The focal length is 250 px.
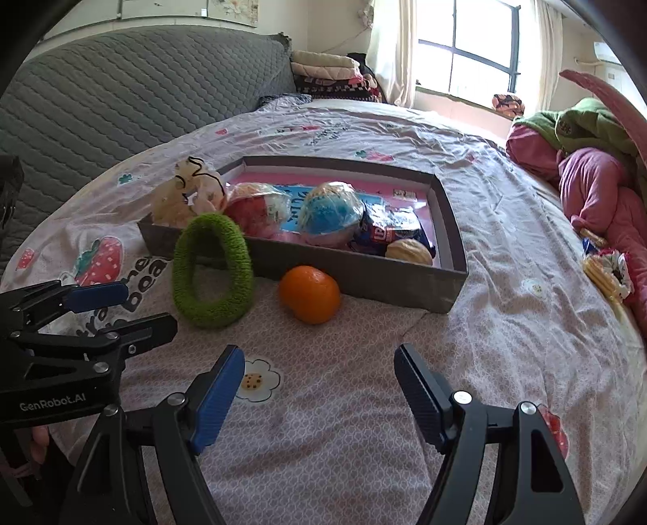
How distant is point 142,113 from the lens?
20.72 inches

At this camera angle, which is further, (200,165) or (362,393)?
(200,165)

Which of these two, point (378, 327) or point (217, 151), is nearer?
point (378, 327)

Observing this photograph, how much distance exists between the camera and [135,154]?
1.851 ft

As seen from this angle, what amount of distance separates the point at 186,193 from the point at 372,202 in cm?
20.6

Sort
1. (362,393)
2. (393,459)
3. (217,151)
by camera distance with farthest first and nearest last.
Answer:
1. (217,151)
2. (362,393)
3. (393,459)

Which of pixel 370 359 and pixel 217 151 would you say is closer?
pixel 370 359

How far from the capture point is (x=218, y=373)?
0.09m

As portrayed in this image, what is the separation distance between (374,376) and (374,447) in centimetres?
4.3

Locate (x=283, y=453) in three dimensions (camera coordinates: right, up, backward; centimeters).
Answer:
(-1.9, -8.8, -10.5)

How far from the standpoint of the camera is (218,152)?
0.44m

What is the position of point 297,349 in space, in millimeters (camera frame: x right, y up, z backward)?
(-15, -41, -150)

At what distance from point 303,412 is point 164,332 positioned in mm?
93

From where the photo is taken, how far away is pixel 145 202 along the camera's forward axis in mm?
307

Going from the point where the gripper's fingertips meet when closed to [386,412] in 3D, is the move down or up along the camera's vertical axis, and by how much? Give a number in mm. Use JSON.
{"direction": "down", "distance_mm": 35}

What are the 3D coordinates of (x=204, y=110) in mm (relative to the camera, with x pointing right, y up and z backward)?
(-502, 740, -786)

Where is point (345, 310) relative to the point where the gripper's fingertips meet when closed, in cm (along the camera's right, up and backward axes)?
(1.5, 1.8, -3.9)

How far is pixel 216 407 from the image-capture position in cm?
7.6

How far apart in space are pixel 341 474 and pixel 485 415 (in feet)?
0.26

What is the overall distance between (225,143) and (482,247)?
55.6 centimetres

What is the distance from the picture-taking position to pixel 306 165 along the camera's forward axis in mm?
346

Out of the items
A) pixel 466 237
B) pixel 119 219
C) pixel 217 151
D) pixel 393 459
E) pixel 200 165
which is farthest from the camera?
pixel 217 151

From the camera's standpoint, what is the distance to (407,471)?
9.4 cm

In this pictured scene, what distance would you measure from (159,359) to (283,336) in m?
0.09

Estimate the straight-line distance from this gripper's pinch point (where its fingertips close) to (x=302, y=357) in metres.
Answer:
0.02

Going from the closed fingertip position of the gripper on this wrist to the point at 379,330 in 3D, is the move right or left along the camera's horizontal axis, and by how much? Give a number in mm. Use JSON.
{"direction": "right", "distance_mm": 36}

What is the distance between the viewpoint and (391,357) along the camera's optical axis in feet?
0.47
